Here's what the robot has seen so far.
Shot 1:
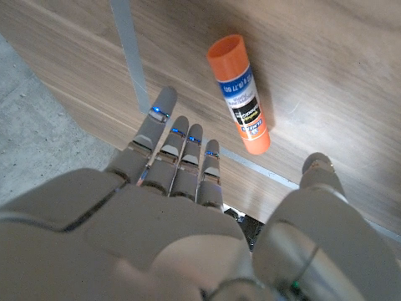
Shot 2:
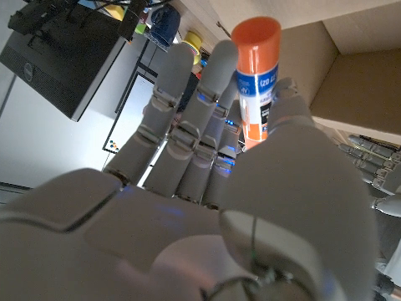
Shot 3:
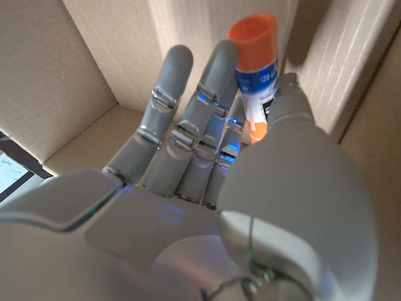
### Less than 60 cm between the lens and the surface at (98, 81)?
Yes

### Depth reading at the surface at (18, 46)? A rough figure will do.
About 21 cm

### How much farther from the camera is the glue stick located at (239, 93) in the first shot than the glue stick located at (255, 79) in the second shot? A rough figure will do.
3 cm

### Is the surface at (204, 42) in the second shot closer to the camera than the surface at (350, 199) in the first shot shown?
No

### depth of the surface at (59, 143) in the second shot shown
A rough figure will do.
About 199 cm

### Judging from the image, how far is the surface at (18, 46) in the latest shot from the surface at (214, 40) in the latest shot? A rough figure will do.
About 20 cm

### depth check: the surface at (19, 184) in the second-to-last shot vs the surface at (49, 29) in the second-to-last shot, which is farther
The surface at (19, 184) in the second-to-last shot

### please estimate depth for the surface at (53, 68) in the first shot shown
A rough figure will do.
About 30 cm

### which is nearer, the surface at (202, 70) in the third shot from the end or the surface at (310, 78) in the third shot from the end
The surface at (310, 78) in the third shot from the end

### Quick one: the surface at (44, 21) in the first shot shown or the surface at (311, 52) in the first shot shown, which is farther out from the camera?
The surface at (44, 21) in the first shot shown

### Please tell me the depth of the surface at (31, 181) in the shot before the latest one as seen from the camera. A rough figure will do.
About 198 cm

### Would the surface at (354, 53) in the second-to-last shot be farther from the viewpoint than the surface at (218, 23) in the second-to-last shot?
No

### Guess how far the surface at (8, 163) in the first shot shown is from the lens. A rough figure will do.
About 39 cm

